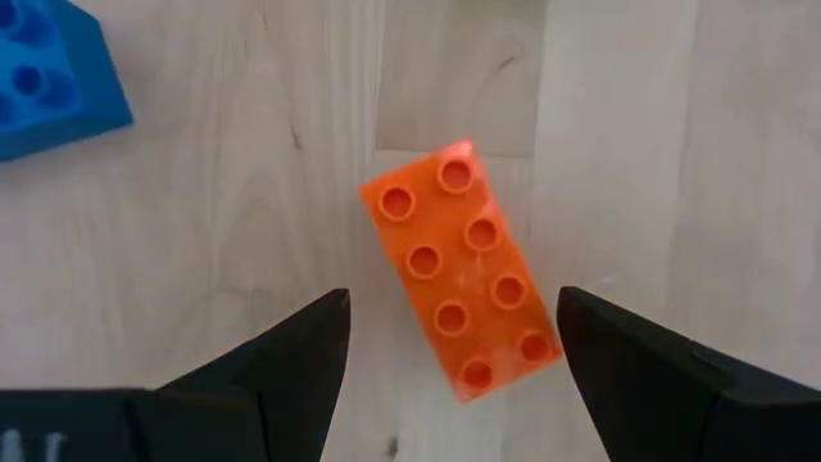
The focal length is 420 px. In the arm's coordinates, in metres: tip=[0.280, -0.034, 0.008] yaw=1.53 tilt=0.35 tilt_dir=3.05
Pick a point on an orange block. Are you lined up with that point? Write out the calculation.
Orange block: pixel (461, 270)
Going straight down, the gripper lands at: (452, 304)
Offset right in the image ≈ 0.002 m
Offset up in the image ≈ 0.010 m
Image right, in the arm's axes = (cos(yaw), sin(yaw)) = (cos(1.53), sin(1.53)) = (0.041, 0.999)
Image up, in the arm's axes = (-sin(yaw), cos(yaw)) = (-0.999, 0.041)
Move = offset right · image right + offset up · image up = 0.002 · (0.041, 0.999) + 0.010 · (-0.999, 0.041) = (-0.010, 0.002) m
Goal = tip + move = (0.280, -0.034) + (-0.010, 0.002) = (0.270, -0.032) m
Distance to move = √((-0.010)² + 0.002²) = 0.010 m
Lined up (within 0.02 m)? 0.010 < 0.02, so yes
